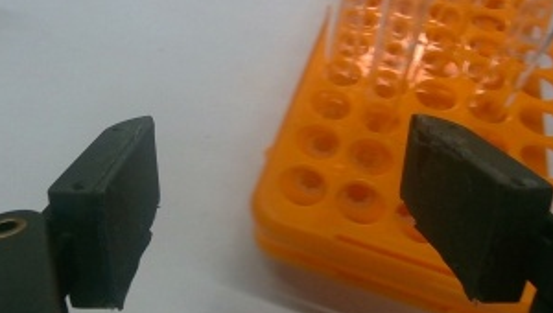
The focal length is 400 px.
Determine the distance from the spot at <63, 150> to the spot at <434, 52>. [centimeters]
Roughly 20.7 centimeters in a straight line.
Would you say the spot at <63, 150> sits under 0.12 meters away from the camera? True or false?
False.
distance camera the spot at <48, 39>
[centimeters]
Maybe 27.7 centimeters.
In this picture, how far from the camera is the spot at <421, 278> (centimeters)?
The camera is 14.6 centimeters from the spot at <421, 278>.
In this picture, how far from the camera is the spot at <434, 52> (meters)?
The camera is 0.207 meters from the spot at <434, 52>.
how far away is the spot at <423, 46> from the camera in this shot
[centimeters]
21.0 centimeters, roughly.
